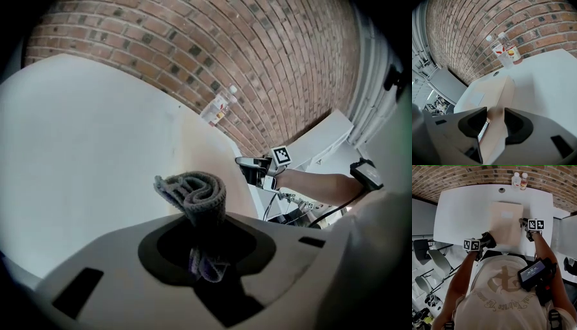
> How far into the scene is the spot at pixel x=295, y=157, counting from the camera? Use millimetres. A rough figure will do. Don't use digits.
Seven hundred eighty-two millimetres.
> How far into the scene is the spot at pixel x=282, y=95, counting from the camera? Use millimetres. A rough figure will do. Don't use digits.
Four hundred sixty-six millimetres.
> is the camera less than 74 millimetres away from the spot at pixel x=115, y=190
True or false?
False.
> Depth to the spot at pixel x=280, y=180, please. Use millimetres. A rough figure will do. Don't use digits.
Two hundred eighty millimetres.
